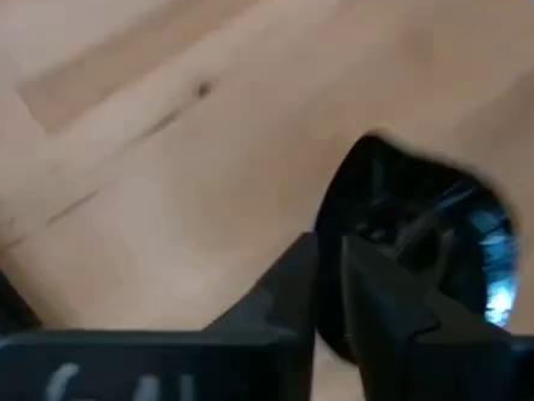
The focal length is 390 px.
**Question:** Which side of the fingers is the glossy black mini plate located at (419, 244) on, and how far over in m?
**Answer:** Right: 0.047 m

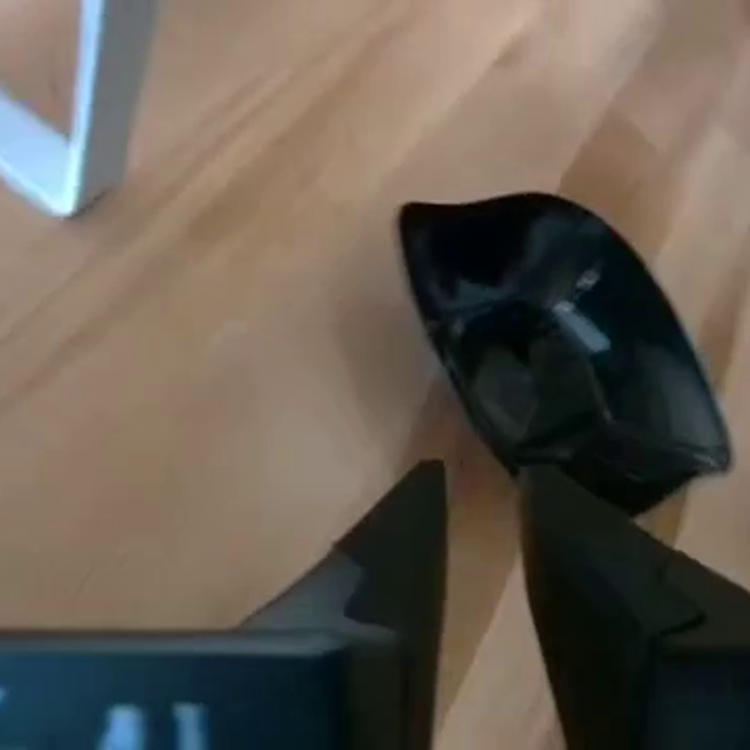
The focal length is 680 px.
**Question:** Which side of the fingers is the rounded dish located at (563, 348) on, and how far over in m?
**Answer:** Right: 0.023 m

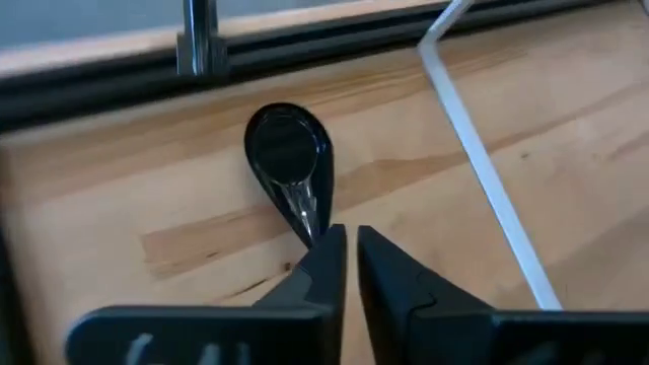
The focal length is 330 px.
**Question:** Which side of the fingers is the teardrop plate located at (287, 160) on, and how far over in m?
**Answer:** Left: 0.034 m

